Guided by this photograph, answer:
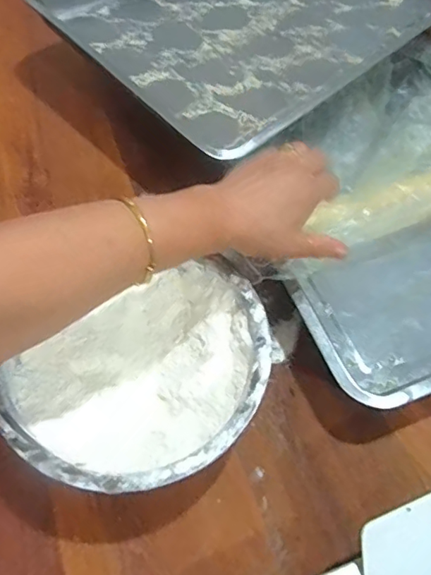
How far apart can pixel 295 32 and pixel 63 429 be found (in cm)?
59.8

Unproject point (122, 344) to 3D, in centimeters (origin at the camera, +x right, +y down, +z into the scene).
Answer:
(-8.7, 5.3, 48.7)

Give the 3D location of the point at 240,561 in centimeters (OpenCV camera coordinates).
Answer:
(1.9, 21.2, 41.5)

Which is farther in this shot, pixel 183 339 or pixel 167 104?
pixel 167 104

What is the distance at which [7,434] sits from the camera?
1.250ft

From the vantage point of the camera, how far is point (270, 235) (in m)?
0.414

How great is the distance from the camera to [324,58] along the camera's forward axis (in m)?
0.677

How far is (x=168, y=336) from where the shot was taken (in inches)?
19.74

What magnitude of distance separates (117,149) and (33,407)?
1.202 feet

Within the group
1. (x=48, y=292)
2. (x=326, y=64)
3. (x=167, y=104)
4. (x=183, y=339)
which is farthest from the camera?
(x=326, y=64)

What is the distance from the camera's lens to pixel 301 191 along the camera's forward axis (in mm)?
429

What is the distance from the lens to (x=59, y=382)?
456mm

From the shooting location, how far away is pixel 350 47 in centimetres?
68.5

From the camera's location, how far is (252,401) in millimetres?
400

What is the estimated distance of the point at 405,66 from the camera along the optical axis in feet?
2.416

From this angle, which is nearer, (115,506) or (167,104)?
(115,506)

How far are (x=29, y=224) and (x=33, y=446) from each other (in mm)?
167

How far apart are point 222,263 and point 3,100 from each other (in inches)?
17.04

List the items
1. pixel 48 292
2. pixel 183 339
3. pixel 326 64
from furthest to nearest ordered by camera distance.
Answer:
pixel 326 64
pixel 183 339
pixel 48 292

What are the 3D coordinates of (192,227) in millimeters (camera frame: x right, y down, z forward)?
(-17, -44, 377)

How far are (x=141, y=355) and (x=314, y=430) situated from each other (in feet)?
0.567

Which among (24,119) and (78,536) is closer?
(78,536)

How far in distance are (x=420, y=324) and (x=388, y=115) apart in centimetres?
32.2
